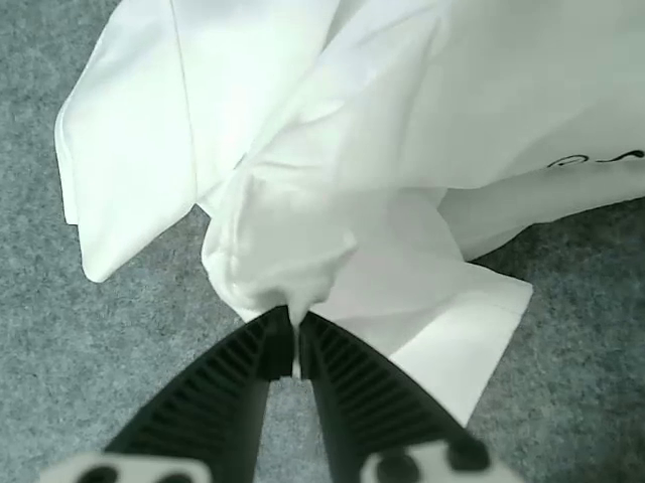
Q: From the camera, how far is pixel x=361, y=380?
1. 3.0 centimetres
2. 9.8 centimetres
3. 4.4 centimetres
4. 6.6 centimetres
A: 2. 9.8 centimetres
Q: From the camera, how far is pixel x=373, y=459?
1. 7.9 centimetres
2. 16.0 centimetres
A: 1. 7.9 centimetres
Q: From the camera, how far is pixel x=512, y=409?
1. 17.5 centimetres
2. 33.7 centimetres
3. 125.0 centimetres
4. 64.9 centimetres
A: 1. 17.5 centimetres
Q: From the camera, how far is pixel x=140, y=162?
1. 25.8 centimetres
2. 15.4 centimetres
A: 2. 15.4 centimetres
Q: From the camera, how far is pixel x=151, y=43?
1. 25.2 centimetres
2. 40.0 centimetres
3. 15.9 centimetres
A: 3. 15.9 centimetres
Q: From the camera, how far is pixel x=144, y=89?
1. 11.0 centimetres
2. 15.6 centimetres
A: 2. 15.6 centimetres
